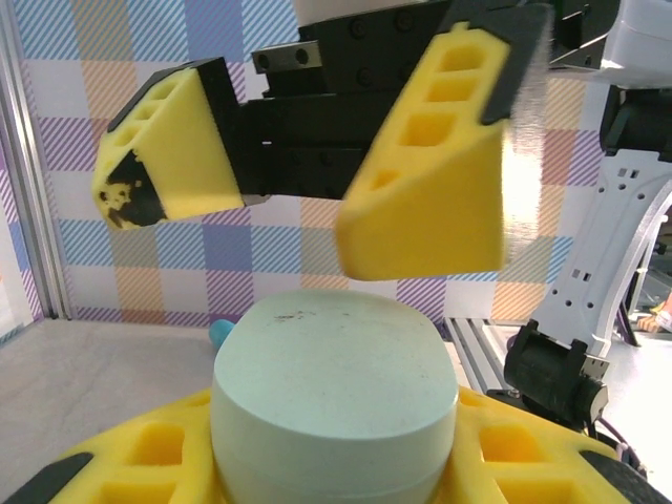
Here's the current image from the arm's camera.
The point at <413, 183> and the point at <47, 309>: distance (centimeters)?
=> about 89.3 centimeters
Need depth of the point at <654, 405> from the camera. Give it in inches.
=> about 21.3 inches
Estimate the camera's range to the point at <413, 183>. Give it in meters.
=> about 0.073 meters
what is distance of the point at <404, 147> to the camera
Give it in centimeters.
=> about 7.9 centimeters
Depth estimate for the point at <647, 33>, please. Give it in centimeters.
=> about 28.2 centimeters
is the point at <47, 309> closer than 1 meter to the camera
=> yes
